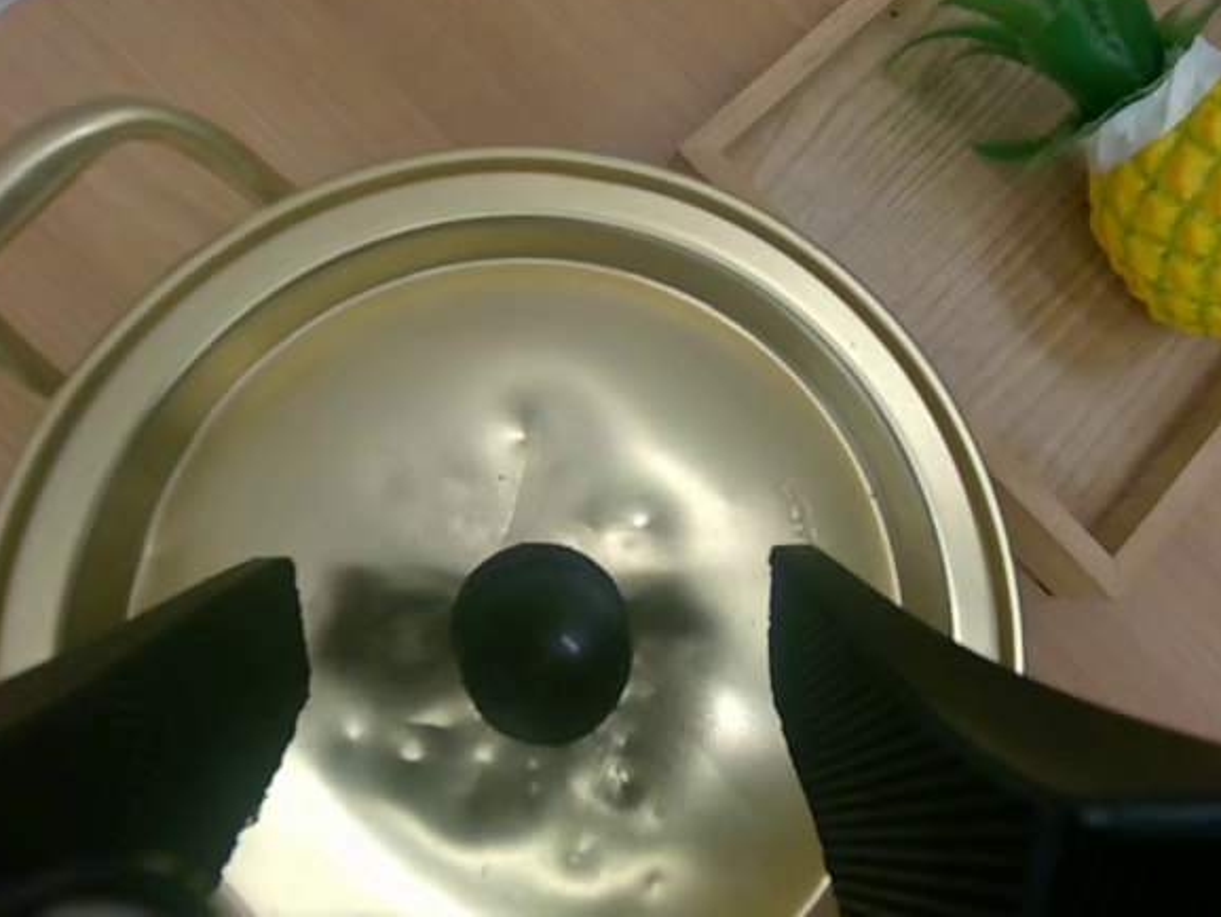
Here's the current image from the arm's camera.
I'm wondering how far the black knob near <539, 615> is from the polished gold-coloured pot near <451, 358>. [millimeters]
52 mm
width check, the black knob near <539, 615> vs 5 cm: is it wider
No
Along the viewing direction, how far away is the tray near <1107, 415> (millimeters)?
231 mm
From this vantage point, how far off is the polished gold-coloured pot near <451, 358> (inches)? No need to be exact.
6 in
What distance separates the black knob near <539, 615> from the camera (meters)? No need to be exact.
0.11 m
